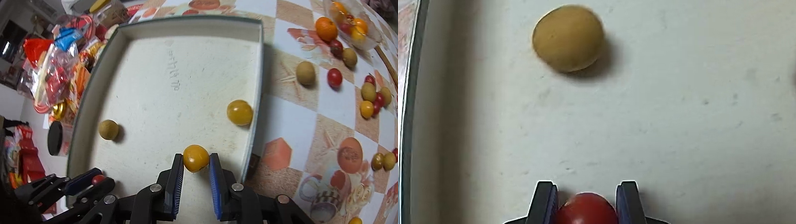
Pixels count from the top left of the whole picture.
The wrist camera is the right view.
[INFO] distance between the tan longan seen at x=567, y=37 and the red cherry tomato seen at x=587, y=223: 6.3 cm
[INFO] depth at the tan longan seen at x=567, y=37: 12.3 cm
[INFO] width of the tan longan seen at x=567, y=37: 2.6 cm
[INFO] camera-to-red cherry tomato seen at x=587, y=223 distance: 10.9 cm
